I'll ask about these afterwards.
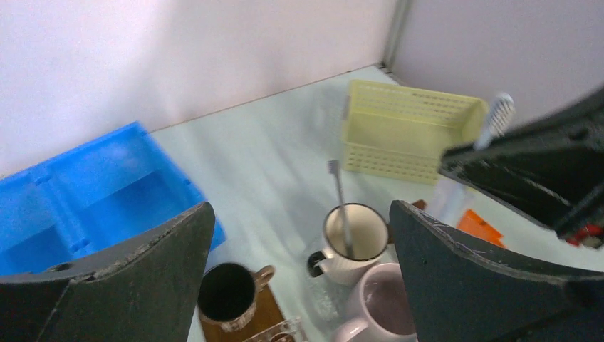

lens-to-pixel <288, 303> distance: 44.4 cm
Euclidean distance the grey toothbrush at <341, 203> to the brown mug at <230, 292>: 18.6 cm
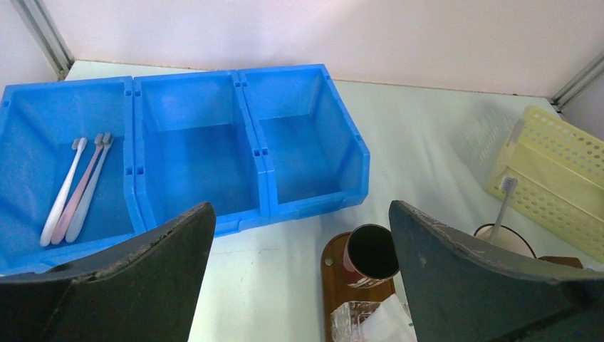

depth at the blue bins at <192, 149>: 52.4 cm
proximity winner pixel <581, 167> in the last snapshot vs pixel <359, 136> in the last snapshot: pixel <359, 136> in the last snapshot
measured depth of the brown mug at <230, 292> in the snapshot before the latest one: 37.7 cm
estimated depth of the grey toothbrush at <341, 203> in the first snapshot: 43.3 cm
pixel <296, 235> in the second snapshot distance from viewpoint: 47.0 cm
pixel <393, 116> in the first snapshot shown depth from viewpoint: 72.7 cm
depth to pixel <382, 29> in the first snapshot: 84.2 cm
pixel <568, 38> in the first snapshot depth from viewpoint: 54.6 cm
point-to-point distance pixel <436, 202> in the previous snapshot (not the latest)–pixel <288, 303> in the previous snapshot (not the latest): 25.2 cm
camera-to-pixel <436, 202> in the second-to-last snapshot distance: 40.4 cm
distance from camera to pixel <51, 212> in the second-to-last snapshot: 39.4 cm
